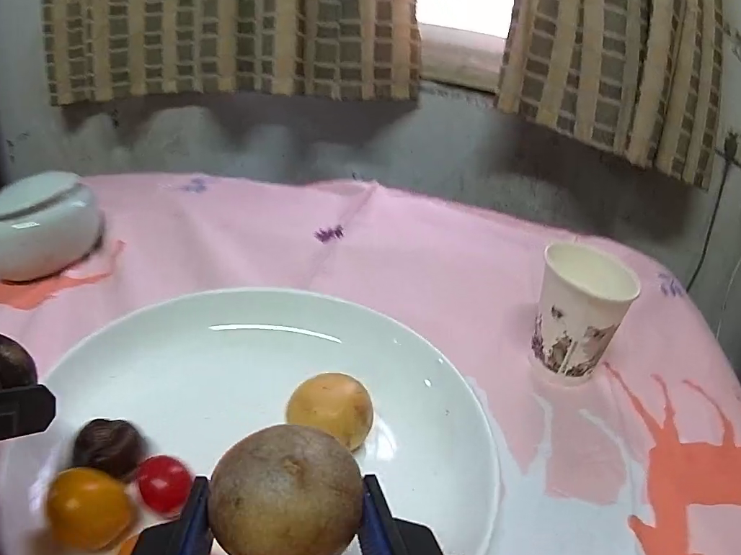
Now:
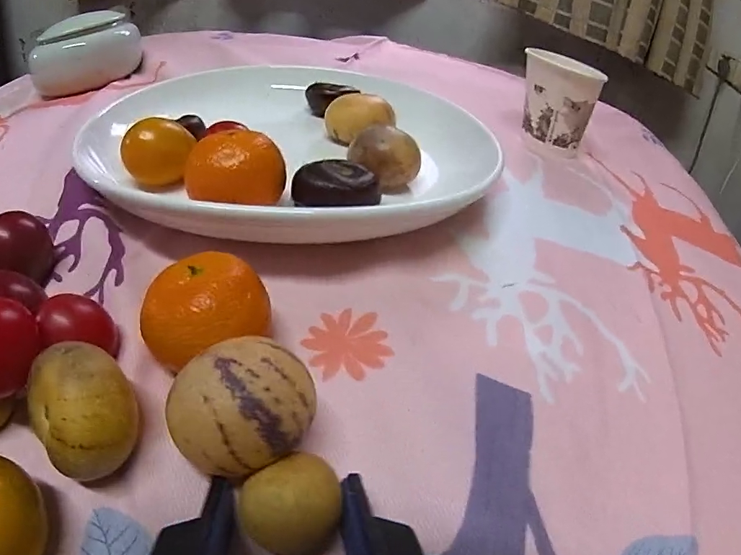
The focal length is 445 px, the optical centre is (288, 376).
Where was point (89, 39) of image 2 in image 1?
[41, 218]
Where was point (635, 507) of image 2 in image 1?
out of view
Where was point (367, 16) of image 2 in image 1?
[357, 125]
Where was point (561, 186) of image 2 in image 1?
[570, 459]
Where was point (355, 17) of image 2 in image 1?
[344, 130]
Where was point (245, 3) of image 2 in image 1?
[228, 115]
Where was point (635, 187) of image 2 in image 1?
[654, 411]
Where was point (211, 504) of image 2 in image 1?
out of view
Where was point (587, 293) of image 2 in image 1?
out of view
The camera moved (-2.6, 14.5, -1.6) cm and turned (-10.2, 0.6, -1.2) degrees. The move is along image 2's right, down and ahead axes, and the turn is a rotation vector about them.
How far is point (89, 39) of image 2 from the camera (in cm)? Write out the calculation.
In image 1: (41, 218)
Lens distortion: too large to triangulate
Estimated depth ~ 33.4 cm
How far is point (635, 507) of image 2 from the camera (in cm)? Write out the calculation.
In image 1: out of view, so can't triangulate
Estimated depth ~ 11.7 cm
